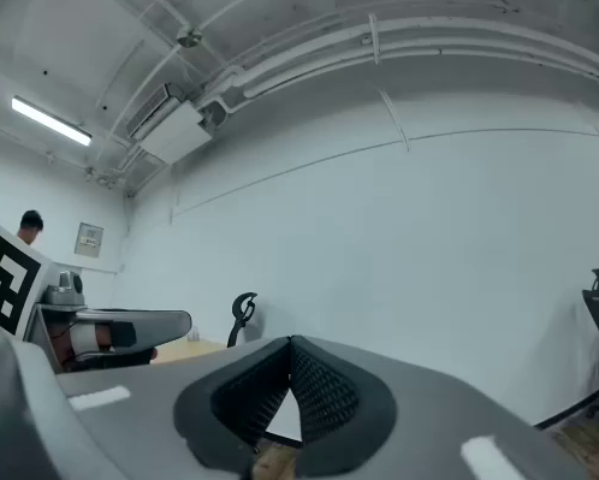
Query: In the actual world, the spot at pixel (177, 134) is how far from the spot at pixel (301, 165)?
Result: Close to 156.3 centimetres.
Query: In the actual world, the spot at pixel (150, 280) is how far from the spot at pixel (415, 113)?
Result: Close to 340.1 centimetres.
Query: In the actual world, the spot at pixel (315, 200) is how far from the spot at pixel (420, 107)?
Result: Close to 117.1 centimetres.
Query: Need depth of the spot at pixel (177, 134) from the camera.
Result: It's about 170.2 centimetres away.
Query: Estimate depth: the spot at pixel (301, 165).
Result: Approximately 143.4 centimetres.
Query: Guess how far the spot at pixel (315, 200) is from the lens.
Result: The spot at pixel (315, 200) sits about 131.1 centimetres away.
